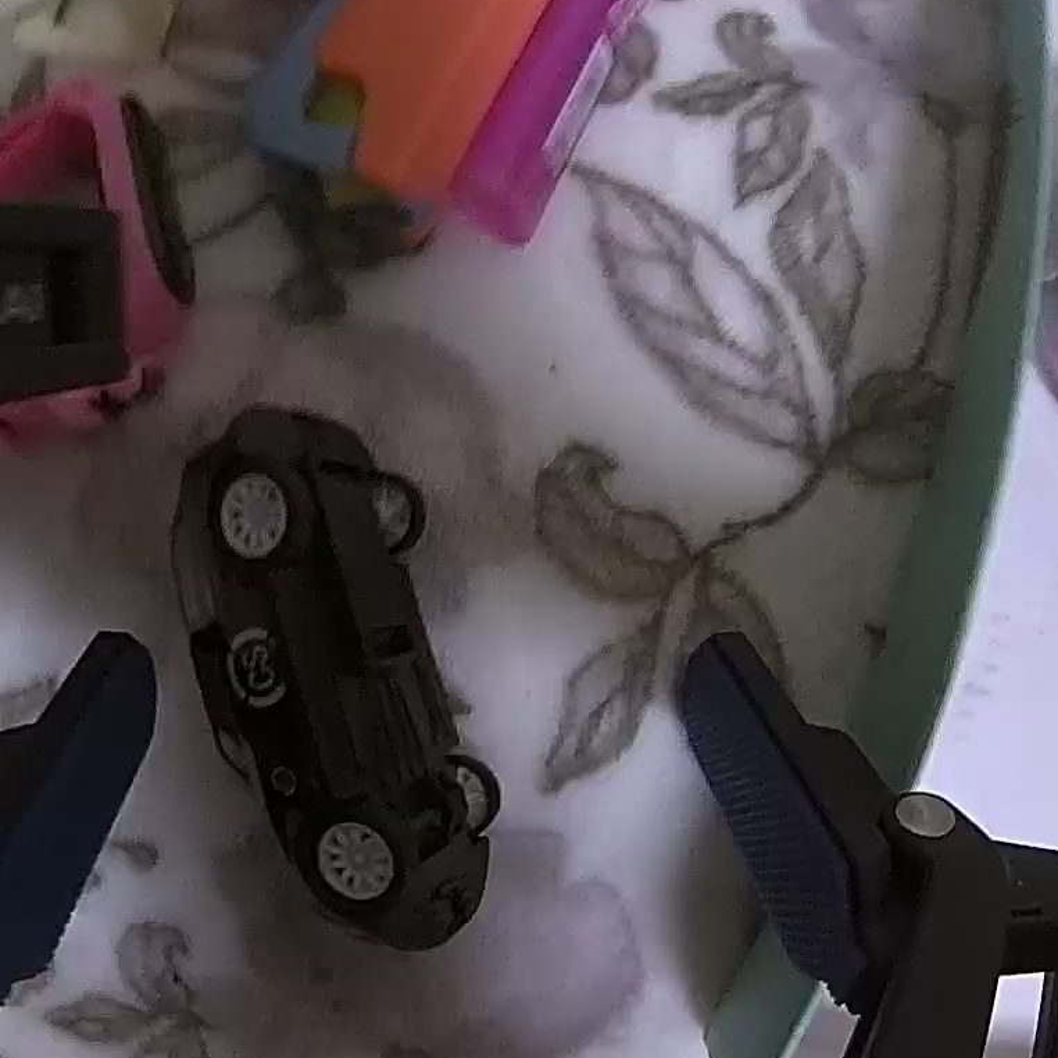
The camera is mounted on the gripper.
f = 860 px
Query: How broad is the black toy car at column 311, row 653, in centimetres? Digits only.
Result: 3.1
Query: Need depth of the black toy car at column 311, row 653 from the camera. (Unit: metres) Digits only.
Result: 0.099
